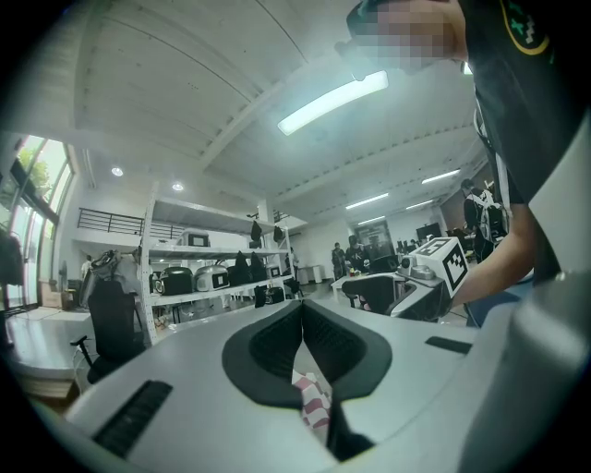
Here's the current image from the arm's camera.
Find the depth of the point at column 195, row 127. ~1.228 m
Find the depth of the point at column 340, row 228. ~5.473 m
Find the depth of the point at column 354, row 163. ~2.497 m
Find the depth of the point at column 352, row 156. ~2.335 m
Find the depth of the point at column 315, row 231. ~5.749 m
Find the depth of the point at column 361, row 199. ~4.284 m
